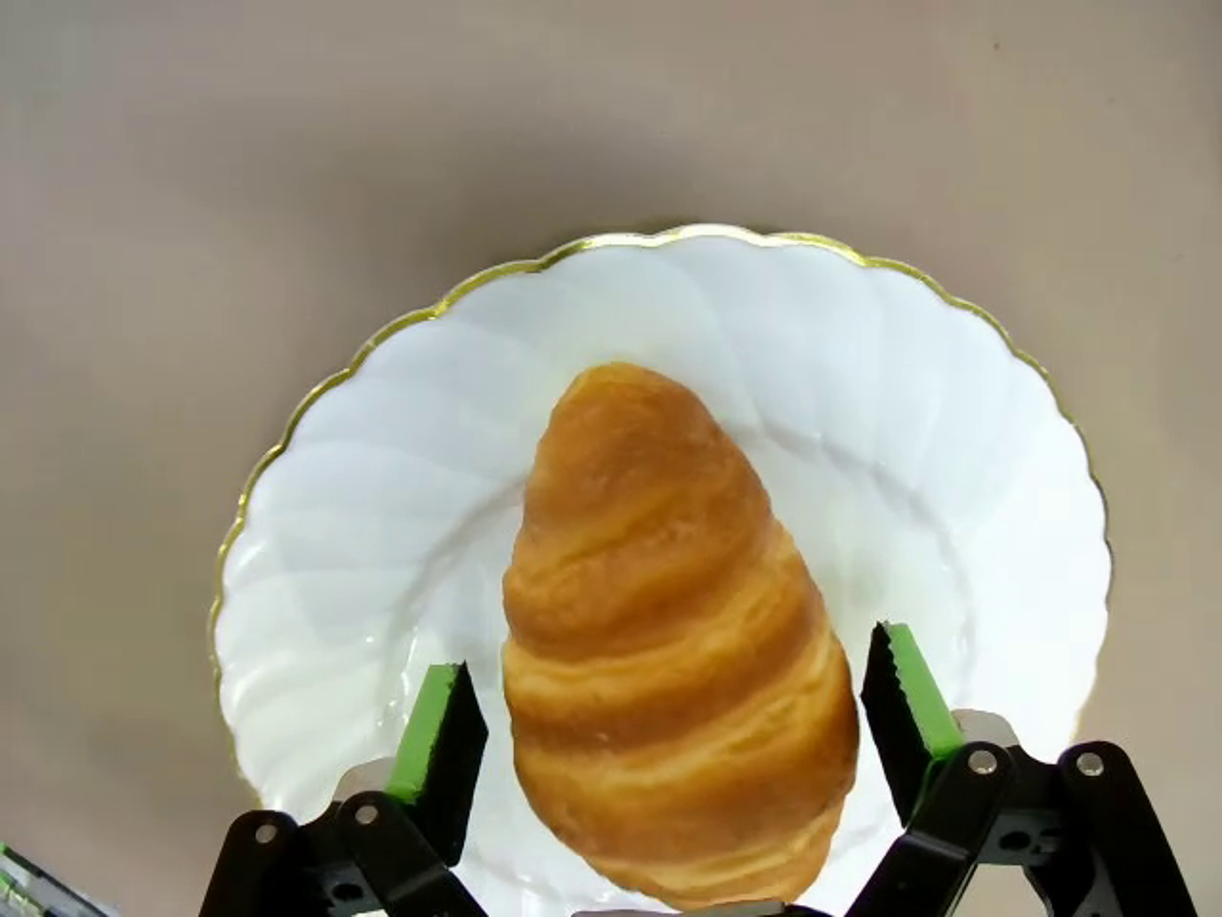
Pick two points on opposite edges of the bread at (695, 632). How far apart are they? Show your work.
True size ≈ 5.8 cm
Endpoints: (505, 647), (828, 622)
Apparent size = √((828 - 505)² + (647 - 622)²) = 324 px
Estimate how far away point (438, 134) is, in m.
0.12
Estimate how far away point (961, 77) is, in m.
0.12
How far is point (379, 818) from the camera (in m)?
0.09
